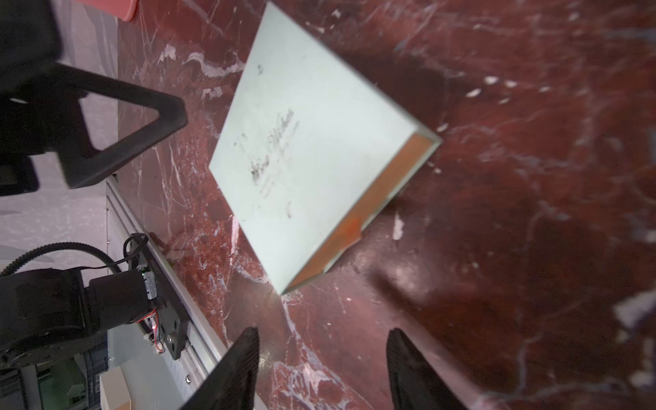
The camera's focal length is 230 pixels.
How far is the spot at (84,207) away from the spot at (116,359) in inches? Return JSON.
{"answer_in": 14.3}
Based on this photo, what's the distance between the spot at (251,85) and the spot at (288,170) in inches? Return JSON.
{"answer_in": 1.9}
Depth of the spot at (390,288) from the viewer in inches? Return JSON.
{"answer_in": 4.5}
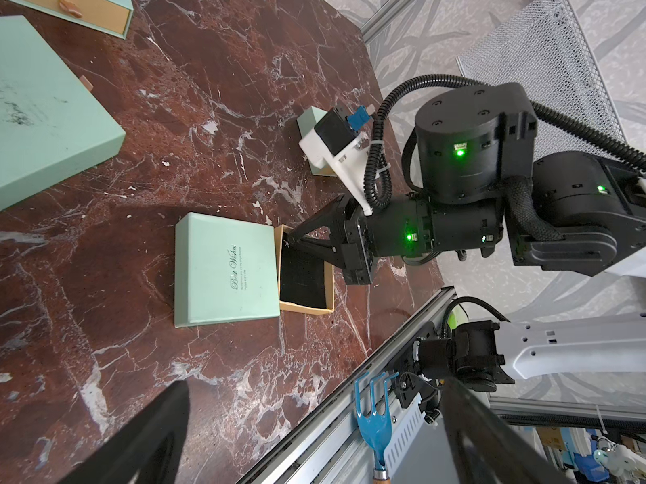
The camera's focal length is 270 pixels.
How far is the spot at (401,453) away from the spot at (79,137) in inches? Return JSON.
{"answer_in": 20.4}
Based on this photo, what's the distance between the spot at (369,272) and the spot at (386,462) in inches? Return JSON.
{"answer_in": 11.5}
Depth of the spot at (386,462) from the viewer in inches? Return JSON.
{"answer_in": 14.9}
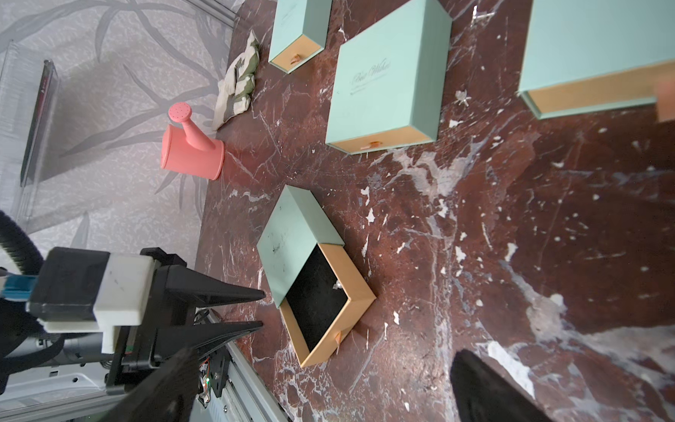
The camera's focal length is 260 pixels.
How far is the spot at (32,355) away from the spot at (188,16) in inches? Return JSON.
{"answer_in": 32.1}
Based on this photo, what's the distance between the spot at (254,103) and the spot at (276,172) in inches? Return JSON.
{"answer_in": 7.7}
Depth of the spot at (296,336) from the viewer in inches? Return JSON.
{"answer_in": 9.8}
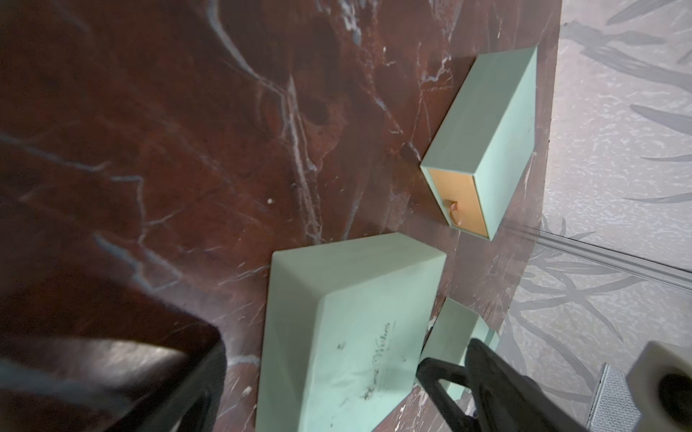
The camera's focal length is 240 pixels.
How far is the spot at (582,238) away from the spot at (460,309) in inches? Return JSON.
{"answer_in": 26.7}
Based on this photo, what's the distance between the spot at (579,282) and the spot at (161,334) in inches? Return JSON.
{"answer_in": 37.0}
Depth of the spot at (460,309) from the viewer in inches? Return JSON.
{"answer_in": 10.5}
